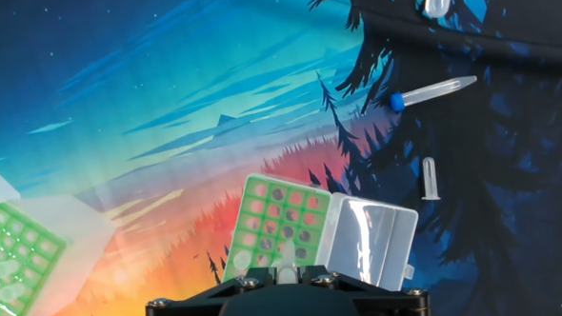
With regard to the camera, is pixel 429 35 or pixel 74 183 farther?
pixel 74 183

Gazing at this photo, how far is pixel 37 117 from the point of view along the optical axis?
580mm

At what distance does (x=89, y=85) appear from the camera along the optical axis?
574mm

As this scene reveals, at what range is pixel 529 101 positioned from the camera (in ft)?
1.732

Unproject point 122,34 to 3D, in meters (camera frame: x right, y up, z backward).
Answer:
(-0.207, 0.161, -0.570)

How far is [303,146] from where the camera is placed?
55.3 centimetres

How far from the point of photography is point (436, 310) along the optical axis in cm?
54.2

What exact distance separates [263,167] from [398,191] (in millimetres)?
176

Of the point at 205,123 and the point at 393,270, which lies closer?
the point at 393,270

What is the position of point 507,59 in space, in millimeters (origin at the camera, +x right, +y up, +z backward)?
(273, 119, -516)

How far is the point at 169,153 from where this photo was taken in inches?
22.33

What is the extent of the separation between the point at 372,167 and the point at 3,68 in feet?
1.661

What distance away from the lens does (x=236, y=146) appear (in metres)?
0.560

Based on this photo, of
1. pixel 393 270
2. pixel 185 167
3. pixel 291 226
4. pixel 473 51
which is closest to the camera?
pixel 291 226

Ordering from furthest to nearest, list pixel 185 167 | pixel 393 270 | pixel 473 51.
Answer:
pixel 185 167 → pixel 473 51 → pixel 393 270

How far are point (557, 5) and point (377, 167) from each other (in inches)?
11.72

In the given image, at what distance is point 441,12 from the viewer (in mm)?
530

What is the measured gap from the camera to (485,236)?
53.6cm

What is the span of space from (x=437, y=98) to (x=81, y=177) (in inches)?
18.59

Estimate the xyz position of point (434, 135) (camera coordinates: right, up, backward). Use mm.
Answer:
(194, 28, -539)

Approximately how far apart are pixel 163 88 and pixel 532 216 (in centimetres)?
49.7

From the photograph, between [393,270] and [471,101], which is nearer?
[393,270]

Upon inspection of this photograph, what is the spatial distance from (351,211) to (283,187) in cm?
12.5
